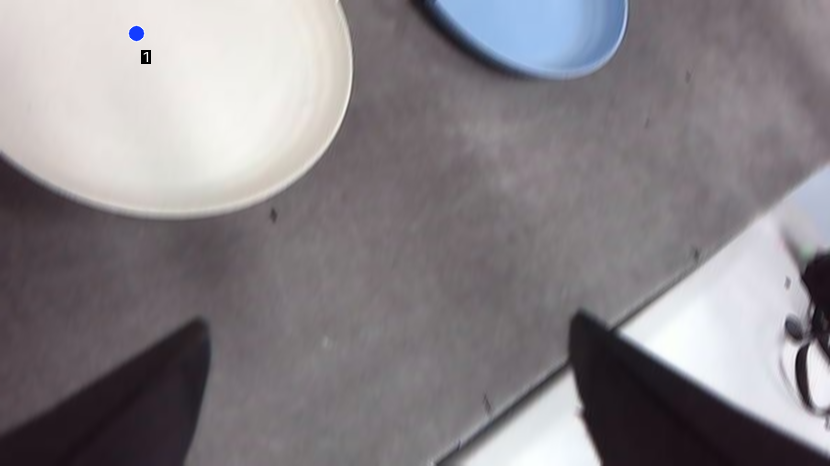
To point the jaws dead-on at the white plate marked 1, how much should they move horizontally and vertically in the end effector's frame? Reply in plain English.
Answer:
Lining the jaws up with the white plate marked 1 requires a translation of 13.5 cm left and 2.6 cm up.
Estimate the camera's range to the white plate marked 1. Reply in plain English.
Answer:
The z-distance from the camera to the white plate marked 1 is 33.5 cm.
